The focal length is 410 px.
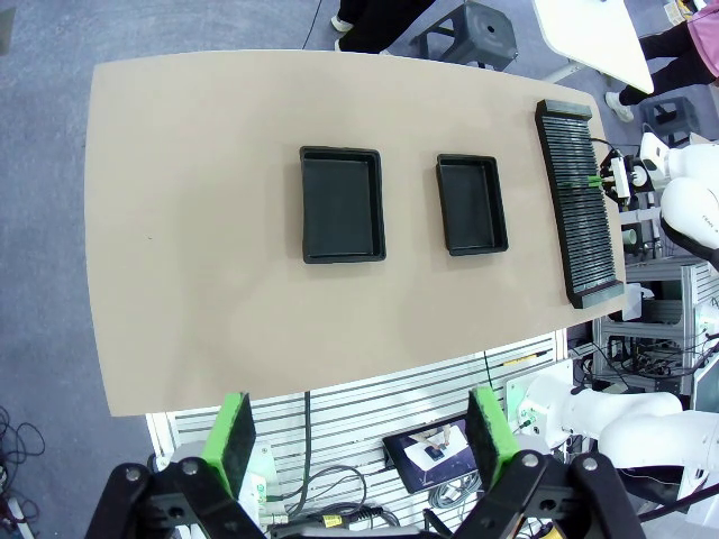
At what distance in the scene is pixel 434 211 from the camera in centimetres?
73.4

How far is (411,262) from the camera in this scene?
71.5 centimetres

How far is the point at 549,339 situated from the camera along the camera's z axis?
996mm

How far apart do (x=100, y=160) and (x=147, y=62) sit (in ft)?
0.620

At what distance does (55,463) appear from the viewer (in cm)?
115.9

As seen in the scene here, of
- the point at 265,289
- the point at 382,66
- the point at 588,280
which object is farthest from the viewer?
the point at 588,280

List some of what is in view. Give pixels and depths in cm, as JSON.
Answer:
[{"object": "rack", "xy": [579, 225], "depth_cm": 84.0}, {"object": "BCB", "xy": [585, 181], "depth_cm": 85.3}]

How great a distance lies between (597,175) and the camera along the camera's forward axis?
83.9 cm

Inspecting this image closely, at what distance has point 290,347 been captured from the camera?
64.0cm

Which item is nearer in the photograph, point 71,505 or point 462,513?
point 462,513

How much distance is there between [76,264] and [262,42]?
3.799ft

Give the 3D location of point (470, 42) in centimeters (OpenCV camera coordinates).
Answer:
(43.6, -91.7, 137.0)

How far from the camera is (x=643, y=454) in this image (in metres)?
0.564

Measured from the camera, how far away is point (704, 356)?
53.05 inches

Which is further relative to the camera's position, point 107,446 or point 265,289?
point 107,446

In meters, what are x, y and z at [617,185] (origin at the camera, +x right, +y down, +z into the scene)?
(0.493, -0.170, 0.651)

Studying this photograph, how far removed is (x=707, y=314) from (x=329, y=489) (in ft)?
5.852

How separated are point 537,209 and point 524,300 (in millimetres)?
203
